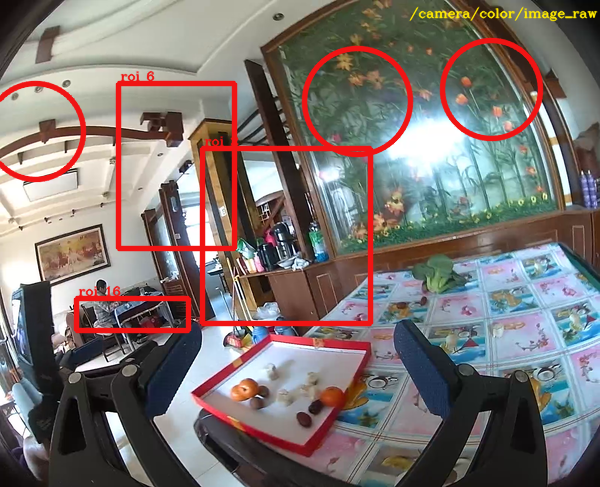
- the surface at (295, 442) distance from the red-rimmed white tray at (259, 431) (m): 0.05
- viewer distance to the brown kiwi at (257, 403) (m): 0.31
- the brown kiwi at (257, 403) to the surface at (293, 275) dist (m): 1.47
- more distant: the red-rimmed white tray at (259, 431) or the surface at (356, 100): surface at (356, 100)
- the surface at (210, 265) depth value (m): 4.95
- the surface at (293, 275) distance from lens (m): 1.78
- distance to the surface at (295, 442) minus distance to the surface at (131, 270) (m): -3.72
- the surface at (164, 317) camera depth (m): 3.50
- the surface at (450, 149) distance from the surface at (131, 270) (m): 5.39
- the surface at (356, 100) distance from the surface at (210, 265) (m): 4.52
